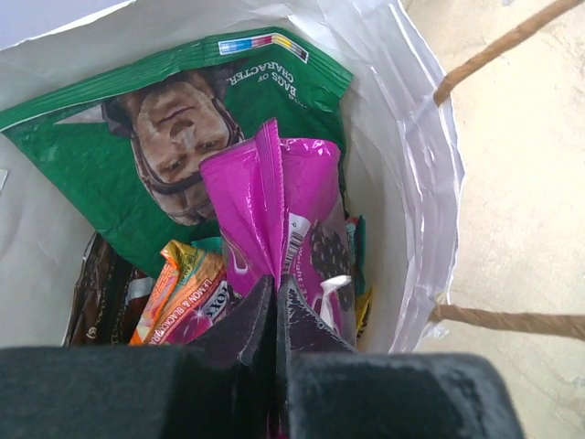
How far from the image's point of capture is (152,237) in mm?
236

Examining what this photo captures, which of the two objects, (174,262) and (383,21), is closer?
(383,21)

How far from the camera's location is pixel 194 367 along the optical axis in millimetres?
38

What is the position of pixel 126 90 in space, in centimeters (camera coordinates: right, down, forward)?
(-8.6, -6.7, 17.9)

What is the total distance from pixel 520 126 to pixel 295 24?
346mm

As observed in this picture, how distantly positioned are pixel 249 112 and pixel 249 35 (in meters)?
0.051

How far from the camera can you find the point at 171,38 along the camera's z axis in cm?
17.6

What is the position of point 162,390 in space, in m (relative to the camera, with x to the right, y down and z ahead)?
(-0.012, 0.015, 0.031)

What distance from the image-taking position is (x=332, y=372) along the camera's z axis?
3.2 cm

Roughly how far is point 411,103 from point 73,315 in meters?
0.228

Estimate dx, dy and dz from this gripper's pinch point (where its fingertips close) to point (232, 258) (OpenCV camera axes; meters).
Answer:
(-0.021, -0.009, 0.013)

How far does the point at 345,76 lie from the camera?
0.610 feet

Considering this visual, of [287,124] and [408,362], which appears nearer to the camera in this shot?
[408,362]

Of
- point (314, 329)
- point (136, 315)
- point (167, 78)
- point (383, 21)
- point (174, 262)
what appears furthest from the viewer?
point (136, 315)

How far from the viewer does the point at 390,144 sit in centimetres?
17.6

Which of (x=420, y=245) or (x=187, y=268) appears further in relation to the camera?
(x=187, y=268)

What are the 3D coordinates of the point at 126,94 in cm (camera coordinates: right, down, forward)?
(-8.9, -6.7, 18.4)

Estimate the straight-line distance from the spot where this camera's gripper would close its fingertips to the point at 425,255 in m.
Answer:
0.063

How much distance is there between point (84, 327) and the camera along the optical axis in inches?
8.91

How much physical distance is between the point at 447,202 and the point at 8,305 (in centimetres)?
23.5

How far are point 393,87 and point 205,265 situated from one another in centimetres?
15.2

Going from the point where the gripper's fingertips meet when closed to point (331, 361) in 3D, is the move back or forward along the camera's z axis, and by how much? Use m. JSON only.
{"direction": "back", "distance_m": 0.116}

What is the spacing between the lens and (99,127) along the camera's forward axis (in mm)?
188

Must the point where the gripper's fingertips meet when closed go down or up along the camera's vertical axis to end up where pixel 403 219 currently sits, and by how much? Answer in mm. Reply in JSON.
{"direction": "up", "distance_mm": 27}

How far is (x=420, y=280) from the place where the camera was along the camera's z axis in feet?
0.502

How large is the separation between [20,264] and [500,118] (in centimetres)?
47.2

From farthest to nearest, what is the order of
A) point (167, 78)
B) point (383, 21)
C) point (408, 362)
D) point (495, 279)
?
point (495, 279)
point (167, 78)
point (383, 21)
point (408, 362)
